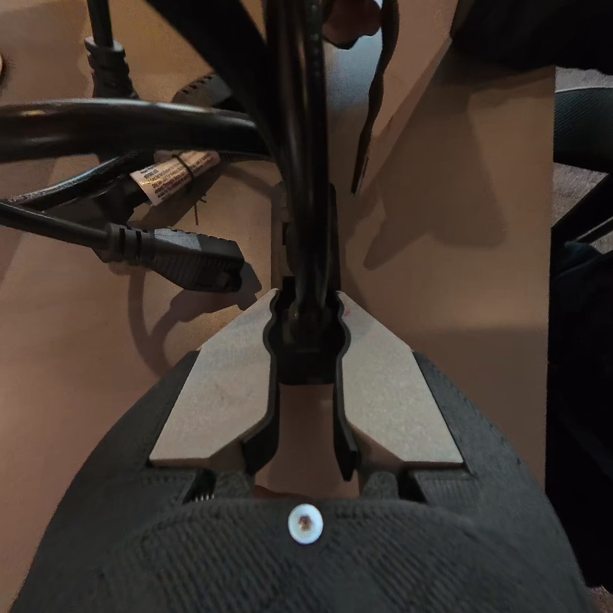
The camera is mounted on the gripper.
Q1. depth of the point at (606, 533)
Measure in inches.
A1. About 9.0 inches from the camera.

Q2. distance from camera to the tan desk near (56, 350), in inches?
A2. 6.7 inches from the camera.

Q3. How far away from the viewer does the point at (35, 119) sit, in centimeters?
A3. Approximately 5.1 centimeters.

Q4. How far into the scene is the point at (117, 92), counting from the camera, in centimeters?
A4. It's roughly 15.9 centimeters from the lens.

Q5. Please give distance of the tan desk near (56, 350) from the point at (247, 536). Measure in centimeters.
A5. Best guess: 18.5 centimeters.

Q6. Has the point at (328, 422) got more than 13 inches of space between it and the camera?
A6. Nope

